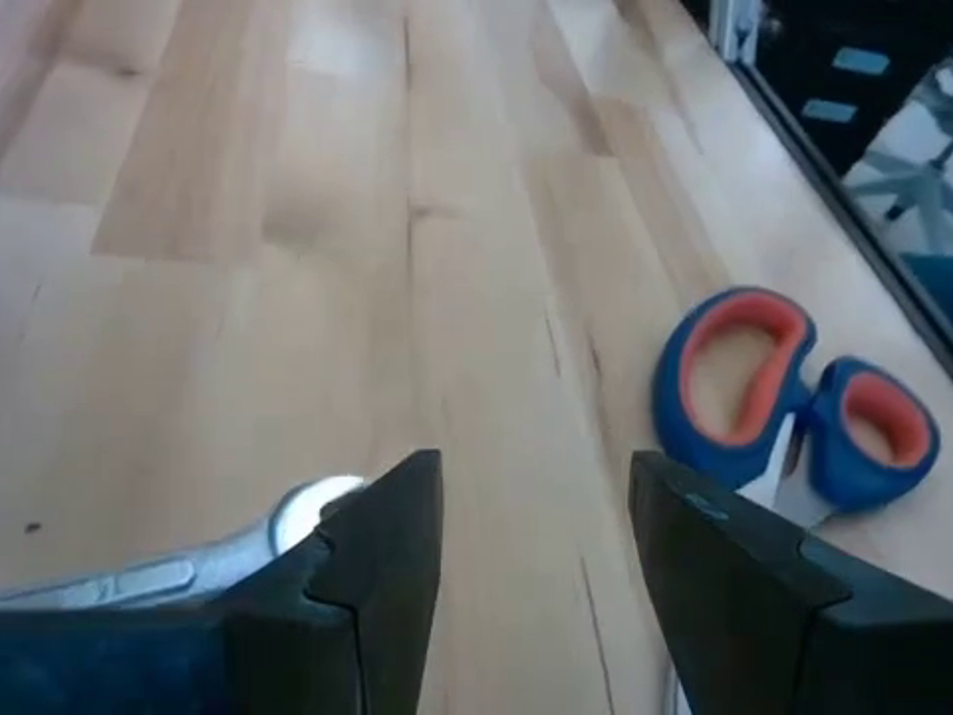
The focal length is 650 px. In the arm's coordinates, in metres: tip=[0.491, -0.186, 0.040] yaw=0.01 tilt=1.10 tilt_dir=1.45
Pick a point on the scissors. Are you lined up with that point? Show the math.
Scissors: at (793, 398)
Where the gripper would land if it went straight down: (477, 584)
Offset right in the image ≈ 0.092 m
Offset up in the image ≈ 0.060 m
Image right, in the arm's axes = (cos(yaw), sin(yaw)) = (cos(0.01), sin(0.01)) = (1.000, 0.010)
Image up, in the arm's axes = (-sin(yaw), cos(yaw)) = (-0.010, 1.000)
Move = offset right × image right + offset up × image up = 0.092 × (1.000, 0.010) + 0.060 × (-0.010, 1.000) = (0.091, 0.061) m
Goal = tip + move = (0.491, -0.186) + (0.091, 0.061) = (0.582, -0.125) m
Length of the move = √(0.091² + 0.061²) = 0.110 m
Lined up (within 0.02 m)? 0.110 ≥ 0.02, so no
